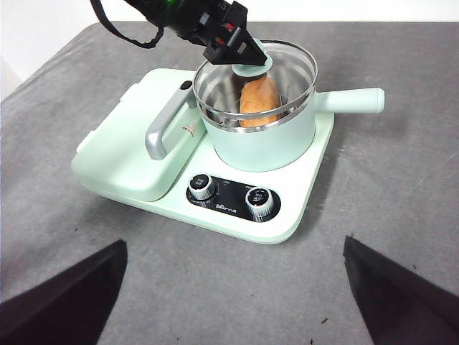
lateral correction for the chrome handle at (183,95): left
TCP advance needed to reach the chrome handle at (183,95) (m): 0.37
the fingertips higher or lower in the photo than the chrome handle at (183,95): lower
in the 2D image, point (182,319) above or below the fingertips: below
